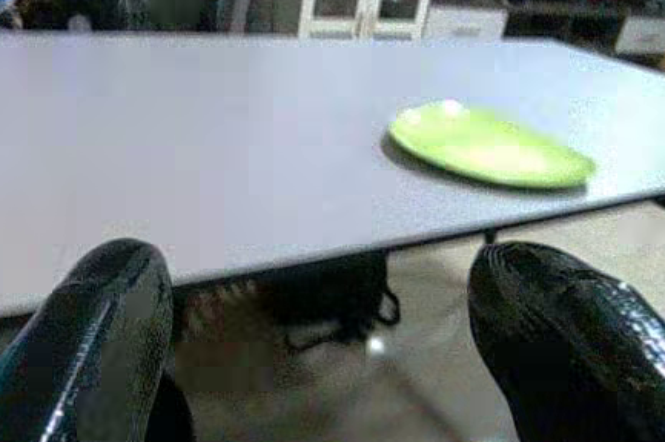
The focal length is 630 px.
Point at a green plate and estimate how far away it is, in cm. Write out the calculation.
Pixel: (490, 145)
Edge pixels: (394, 119), (592, 176)
Size in the image = √((592 − 394)² + (176 − 119)²) = 206 px
Real size ≈ 20.1 cm
Depth = focal length × real size / size in the image = 630 × 20.1 / 206 = 61.5 cm
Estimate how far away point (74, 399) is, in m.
0.061
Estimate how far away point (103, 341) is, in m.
0.069
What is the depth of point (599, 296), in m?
0.073
